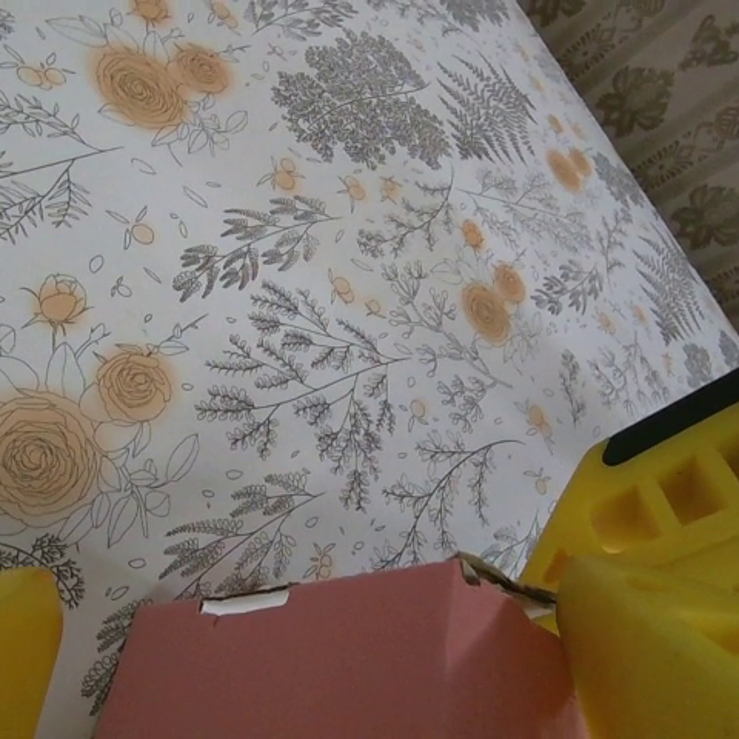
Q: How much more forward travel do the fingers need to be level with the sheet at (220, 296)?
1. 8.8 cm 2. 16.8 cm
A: 2
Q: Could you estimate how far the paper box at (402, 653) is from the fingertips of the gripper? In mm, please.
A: 17 mm.
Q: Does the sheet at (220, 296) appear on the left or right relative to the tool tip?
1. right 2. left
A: 2
